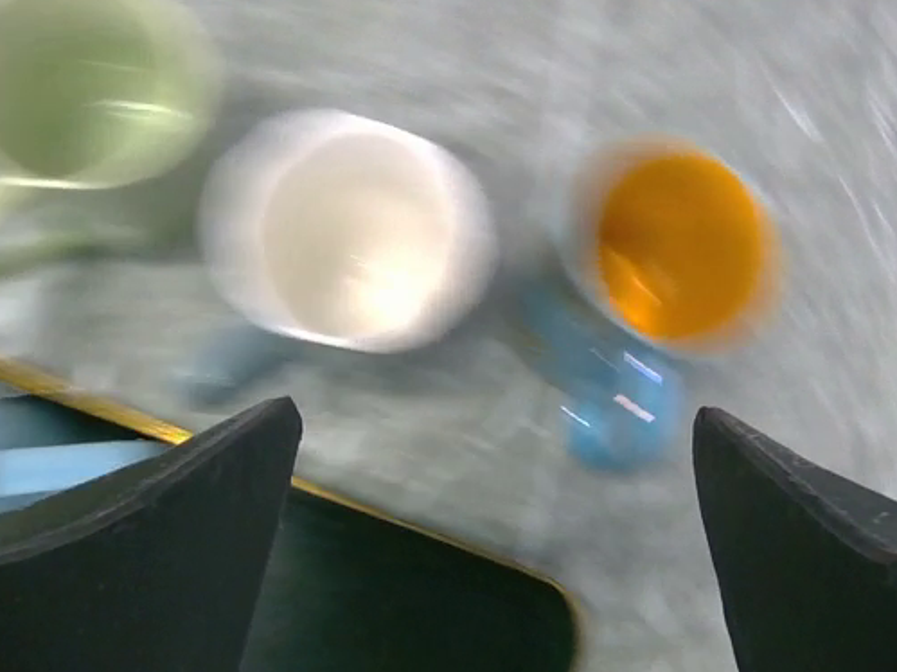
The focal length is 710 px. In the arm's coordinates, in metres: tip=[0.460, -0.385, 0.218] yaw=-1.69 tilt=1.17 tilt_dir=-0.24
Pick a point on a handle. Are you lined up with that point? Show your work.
Handle: at (241, 354)
Spot straight below the gripper: (390, 480)
Error right in the picture ≈ -0.072 m
Error up in the picture ≈ 0.055 m
Picture right, in the arm's axes = (cos(yaw), sin(yaw)) = (cos(-1.69), sin(-1.69)) = (-0.119, -0.993)
Picture up, in the arm's axes = (-sin(yaw), cos(yaw)) = (0.993, -0.119)
Move = error right · picture right + error up · picture up = -0.072 · (-0.119, -0.993) + 0.055 · (0.993, -0.119) = (0.063, 0.065) m
Target = tip + move = (0.460, -0.385) + (0.063, 0.065) = (0.523, -0.320) m
Distance to move = √(0.063² + 0.065²) = 0.091 m
Lined up (within 0.02 m)? 0.091 ≥ 0.02, so no
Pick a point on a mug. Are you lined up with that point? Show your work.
Mug: at (349, 238)
Spot straight below the gripper: (390, 480)
Error right in the picture ≈ -0.030 m
Error up in the picture ≈ 0.078 m
Picture right, in the arm's axes = (cos(yaw), sin(yaw)) = (cos(-1.69), sin(-1.69)) = (-0.119, -0.993)
Picture up, in the arm's axes = (-sin(yaw), cos(yaw)) = (0.993, -0.119)
Move = error right · picture right + error up · picture up = -0.030 · (-0.119, -0.993) + 0.078 · (0.993, -0.119) = (0.081, 0.021) m
Target = tip + move = (0.460, -0.385) + (0.081, 0.021) = (0.541, -0.364) m
Distance to move = √(0.081² + 0.021²) = 0.084 m
Lined up (within 0.02 m)? 0.084 ≥ 0.02, so no
